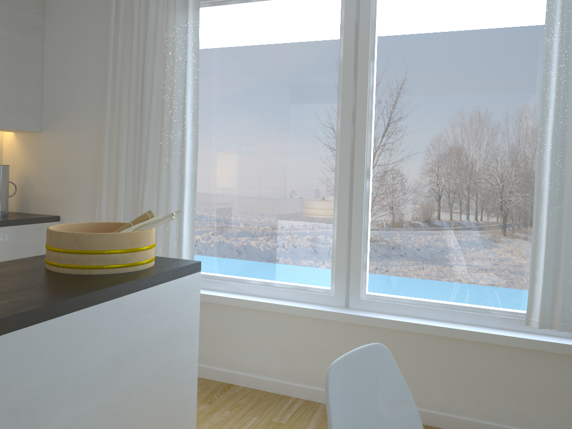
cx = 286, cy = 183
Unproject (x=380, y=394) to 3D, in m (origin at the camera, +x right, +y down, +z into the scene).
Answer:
(0.23, 0.51, 1.19)

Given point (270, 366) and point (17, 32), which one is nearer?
point (270, 366)

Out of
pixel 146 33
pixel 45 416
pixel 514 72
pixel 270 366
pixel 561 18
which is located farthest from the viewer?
pixel 146 33

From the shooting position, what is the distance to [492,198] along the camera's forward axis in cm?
259

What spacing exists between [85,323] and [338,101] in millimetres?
1938

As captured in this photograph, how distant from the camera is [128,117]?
10.7 ft

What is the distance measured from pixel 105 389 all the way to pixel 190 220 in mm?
1682

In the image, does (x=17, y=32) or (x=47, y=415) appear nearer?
(x=47, y=415)

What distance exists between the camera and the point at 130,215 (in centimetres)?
324

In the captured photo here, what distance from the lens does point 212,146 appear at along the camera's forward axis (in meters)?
3.21

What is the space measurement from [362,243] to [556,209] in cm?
100

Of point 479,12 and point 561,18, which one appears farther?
point 479,12

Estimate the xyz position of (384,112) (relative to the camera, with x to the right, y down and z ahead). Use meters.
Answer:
(0.56, -0.40, 2.80)

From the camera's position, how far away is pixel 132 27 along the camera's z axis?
325cm

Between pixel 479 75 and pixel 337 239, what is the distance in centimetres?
118

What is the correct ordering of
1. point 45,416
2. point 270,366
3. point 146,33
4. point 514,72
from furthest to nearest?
point 146,33, point 270,366, point 514,72, point 45,416

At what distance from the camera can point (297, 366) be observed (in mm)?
2900

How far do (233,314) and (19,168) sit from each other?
2.02 metres

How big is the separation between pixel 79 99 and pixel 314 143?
1.75 m

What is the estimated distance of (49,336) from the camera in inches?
50.0

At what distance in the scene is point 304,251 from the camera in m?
2.98

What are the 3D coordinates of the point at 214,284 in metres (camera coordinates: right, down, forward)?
(-0.46, 0.65, 3.17)

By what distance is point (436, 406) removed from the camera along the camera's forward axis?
261cm
